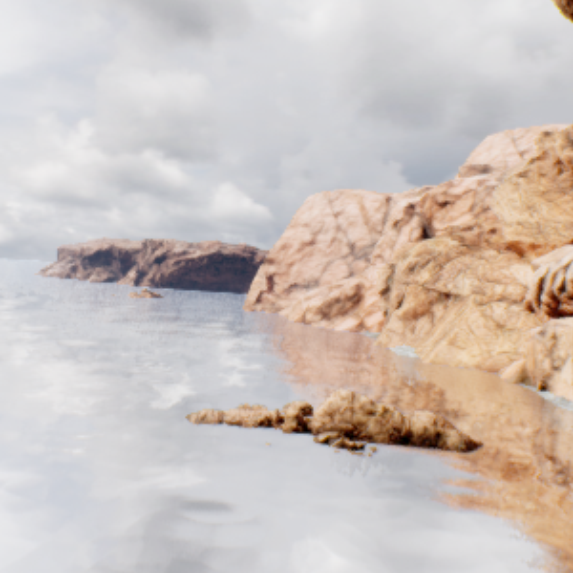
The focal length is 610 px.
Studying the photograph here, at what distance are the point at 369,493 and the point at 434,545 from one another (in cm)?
491

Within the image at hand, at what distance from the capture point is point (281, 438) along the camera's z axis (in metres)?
38.1

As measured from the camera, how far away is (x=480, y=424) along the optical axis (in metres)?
46.6

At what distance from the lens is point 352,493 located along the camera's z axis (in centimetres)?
3041

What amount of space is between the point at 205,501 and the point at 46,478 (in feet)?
23.9

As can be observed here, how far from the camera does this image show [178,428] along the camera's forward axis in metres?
37.7

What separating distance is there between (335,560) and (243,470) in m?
8.87

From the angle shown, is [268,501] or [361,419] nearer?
[268,501]

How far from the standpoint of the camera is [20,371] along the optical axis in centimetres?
4915

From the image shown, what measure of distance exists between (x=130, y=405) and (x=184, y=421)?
4.79 m

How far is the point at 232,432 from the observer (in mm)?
38142

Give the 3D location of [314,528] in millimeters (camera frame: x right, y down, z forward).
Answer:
(722, 9242, 26179)

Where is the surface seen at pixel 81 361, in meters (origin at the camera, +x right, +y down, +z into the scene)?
(-19.40, 6.81, 55.79)

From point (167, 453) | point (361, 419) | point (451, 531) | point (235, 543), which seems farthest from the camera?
point (361, 419)

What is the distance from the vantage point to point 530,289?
75.8 metres

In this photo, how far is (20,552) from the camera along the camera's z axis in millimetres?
21003

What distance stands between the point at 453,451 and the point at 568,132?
169ft

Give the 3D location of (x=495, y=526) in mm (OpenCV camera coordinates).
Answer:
(8143, 9527, 28719)

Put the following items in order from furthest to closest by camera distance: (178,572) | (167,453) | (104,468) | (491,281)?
1. (491,281)
2. (167,453)
3. (104,468)
4. (178,572)

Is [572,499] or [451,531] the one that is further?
[572,499]

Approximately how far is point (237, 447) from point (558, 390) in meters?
35.5

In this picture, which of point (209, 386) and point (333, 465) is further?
point (209, 386)

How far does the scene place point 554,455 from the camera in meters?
40.8
